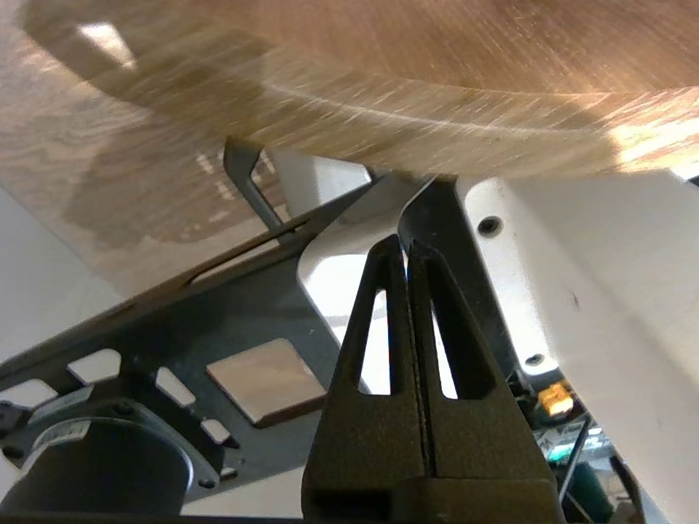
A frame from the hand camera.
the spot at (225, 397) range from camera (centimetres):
27.8
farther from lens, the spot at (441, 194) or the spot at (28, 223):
spot at (28, 223)
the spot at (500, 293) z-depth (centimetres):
23.6
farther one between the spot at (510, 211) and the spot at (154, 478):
spot at (154, 478)
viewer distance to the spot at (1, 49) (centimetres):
66.5
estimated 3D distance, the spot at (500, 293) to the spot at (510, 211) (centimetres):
4.9
